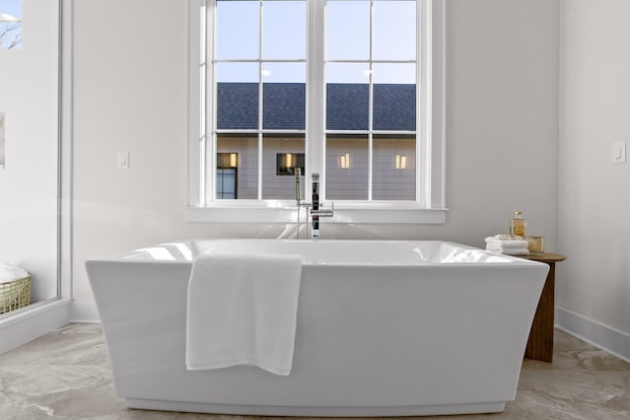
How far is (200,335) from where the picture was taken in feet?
4.66

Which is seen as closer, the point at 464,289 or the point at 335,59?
the point at 464,289

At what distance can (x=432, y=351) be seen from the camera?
1.46m

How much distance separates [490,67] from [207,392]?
2.45 meters

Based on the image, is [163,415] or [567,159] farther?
[567,159]

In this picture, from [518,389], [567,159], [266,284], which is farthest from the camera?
[567,159]

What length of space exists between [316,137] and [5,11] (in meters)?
1.86

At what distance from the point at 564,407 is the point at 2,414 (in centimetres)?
210

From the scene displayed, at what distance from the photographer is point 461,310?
1.44m

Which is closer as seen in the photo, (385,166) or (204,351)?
(204,351)

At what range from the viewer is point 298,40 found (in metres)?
2.83

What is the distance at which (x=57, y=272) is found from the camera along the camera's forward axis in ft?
8.56

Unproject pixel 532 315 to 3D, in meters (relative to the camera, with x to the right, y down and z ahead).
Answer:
(0.75, 0.36, 1.47)

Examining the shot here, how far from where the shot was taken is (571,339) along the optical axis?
95.8 inches

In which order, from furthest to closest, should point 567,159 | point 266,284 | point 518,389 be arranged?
point 567,159 > point 518,389 > point 266,284

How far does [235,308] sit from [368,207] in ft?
4.90

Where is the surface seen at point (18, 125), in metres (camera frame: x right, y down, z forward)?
(-1.63, -0.47, 2.33)

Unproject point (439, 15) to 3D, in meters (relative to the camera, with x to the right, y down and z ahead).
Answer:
(0.79, -1.23, 2.68)

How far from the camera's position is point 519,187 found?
2.69 meters

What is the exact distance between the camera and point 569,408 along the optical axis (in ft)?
5.31

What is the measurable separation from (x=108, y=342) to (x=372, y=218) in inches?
65.4

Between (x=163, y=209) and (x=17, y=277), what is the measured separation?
33.6 inches

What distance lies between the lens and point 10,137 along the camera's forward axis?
2292 mm
